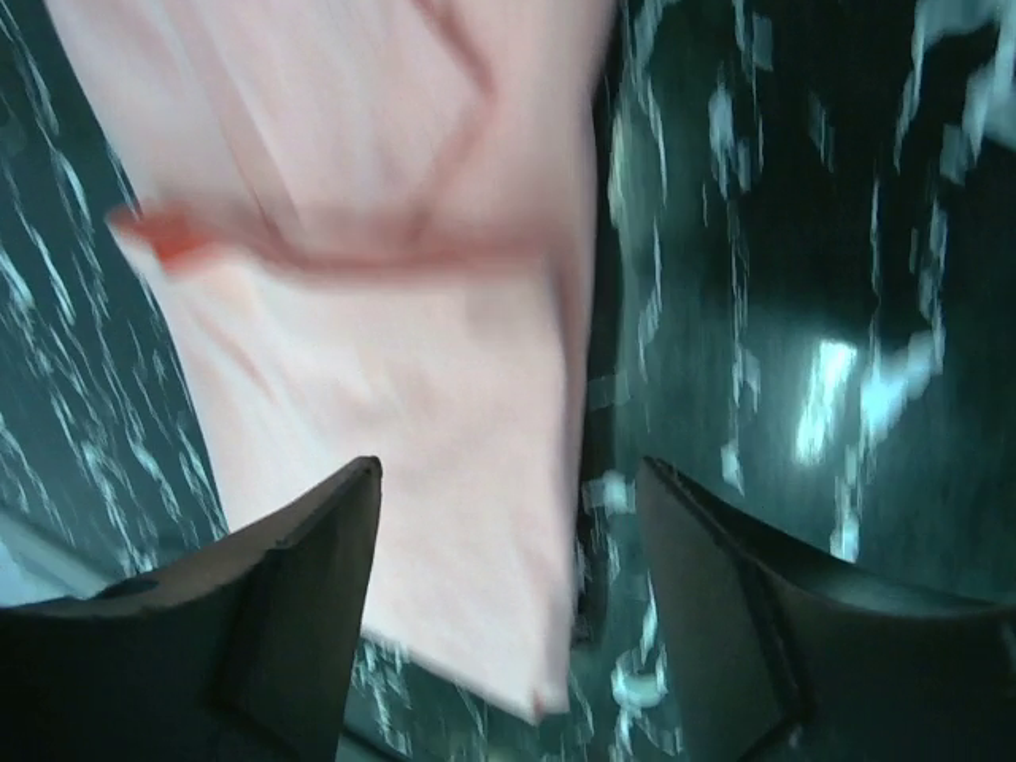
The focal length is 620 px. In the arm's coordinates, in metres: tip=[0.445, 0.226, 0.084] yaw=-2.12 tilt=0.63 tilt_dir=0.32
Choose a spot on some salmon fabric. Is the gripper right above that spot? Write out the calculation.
Salmon fabric: pixel (357, 242)
Going straight down, the gripper lands at: (615, 357)
Error right in the image ≈ -0.092 m
Error up in the image ≈ 0.031 m
Image right, in the arm's axes = (cos(yaw), sin(yaw)) = (cos(-2.12), sin(-2.12)) = (-0.522, -0.853)
Image up, in the arm's axes = (-sin(yaw), cos(yaw)) = (0.853, -0.522)
Move = error right × image right + error up × image up = -0.092 × (-0.522, -0.853) + 0.031 × (0.853, -0.522) = (0.074, 0.062) m
Target = tip + move = (0.445, 0.226) + (0.074, 0.062) = (0.519, 0.288) m
Distance to move = √(0.074² + 0.062²) = 0.097 m
Lined up (within 0.02 m)? 0.097 ≥ 0.02, so no
